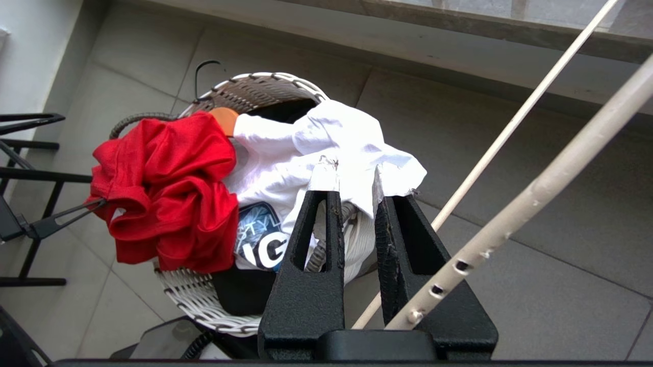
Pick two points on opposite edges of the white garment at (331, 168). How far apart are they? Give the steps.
Real span ≈ 24.6 cm
Endpoints: (234, 171), (421, 166)
Span in pixels = √((421 - 234)² + (171 - 166)²) = 187 px
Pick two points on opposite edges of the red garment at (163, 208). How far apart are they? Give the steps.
Real span ≈ 19.5 cm
Endpoints: (159, 120), (166, 270)
Span in pixels = √((166 - 159)² + (270 - 120)²) = 150 px
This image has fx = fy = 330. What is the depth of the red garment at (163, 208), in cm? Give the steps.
Depth = focal length × real span / span in pixels = 330 × 19.5 / 150 = 42.9 cm
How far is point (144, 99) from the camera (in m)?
1.128
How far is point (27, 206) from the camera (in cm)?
135.2
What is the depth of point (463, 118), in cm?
64.6
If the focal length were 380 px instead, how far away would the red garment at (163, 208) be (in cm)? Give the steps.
Depth = focal length × real span / span in pixels = 380 × 19.5 / 150 = 49.4 cm
